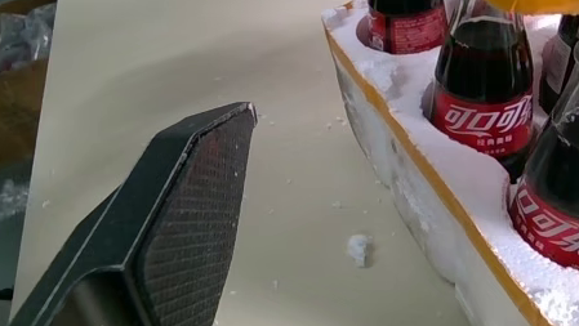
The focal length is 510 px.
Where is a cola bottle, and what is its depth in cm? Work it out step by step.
Pixel: (481, 101)
Edges: (438, 65), (532, 92)
Span in pixels = sqrt((532 - 438)^2 + (92 - 65)^2) = 98 px
Real span: about 4.6 cm
Distance from the camera = focal length * real span / span in pixels = 510 * 4.6 / 98 = 23.9 cm
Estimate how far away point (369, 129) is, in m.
0.325
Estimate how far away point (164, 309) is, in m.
0.062
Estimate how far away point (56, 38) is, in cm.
55.6
